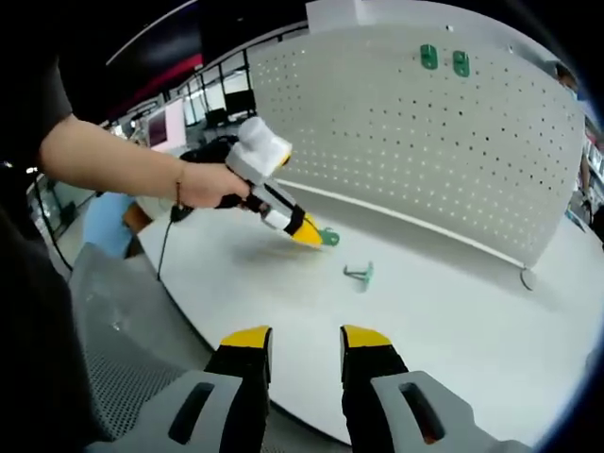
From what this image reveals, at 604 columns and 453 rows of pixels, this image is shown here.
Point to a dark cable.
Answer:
[163,247]

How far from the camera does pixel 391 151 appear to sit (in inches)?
12.30

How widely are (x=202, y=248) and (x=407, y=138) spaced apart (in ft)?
1.427

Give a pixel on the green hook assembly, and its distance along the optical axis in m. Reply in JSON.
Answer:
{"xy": [328, 237], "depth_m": 0.315}

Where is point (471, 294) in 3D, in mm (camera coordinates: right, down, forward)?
(258, 95, 221)

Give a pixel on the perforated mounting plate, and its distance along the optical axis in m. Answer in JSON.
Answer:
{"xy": [425, 142], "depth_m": 0.262}

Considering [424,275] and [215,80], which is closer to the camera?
[424,275]

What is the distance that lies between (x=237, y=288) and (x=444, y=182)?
38.7 cm

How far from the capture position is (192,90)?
4035 mm

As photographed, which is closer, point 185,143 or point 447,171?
point 447,171

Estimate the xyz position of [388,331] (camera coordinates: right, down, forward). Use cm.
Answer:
(10.3, 12.2, 21.3)

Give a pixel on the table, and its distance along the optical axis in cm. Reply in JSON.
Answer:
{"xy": [453, 321], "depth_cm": 20.0}

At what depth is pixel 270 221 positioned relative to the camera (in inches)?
10.25

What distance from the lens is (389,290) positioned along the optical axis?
25.9cm

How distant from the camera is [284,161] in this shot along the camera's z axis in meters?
0.257

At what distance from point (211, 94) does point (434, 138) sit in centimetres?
571.2

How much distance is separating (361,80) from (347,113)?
0.073 m

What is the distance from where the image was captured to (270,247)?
0.352 meters

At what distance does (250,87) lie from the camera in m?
3.525

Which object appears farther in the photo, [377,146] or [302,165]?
[302,165]

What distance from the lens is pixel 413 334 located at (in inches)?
7.95
